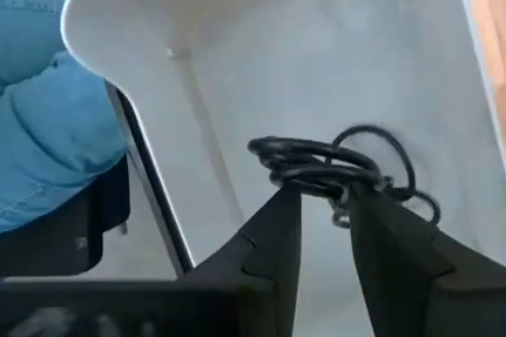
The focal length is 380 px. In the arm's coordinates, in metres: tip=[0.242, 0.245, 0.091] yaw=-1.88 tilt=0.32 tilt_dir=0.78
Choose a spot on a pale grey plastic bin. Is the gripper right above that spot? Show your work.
Pale grey plastic bin: pixel (297, 42)
Going straight down, the gripper lands at: (364, 133)
Error right in the picture ≈ -0.037 m
Error up in the picture ≈ 0.047 m
Picture right, in the arm's axes = (cos(yaw), sin(yaw)) = (cos(-1.88), sin(-1.88)) = (-0.304, -0.953)
Picture up, in the arm's axes = (-sin(yaw), cos(yaw)) = (0.953, -0.304)
Move = error right × picture right + error up × picture up = -0.037 × (-0.304, -0.953) + 0.047 × (0.953, -0.304) = (0.056, 0.021) m
New position = tip + move = (0.242, 0.245) + (0.056, 0.021) = (0.298, 0.266) m
Distance to move = √(0.056² + 0.021²) = 0.060 m
Lined up (within 0.02 m)? 0.060 ≥ 0.02, so no
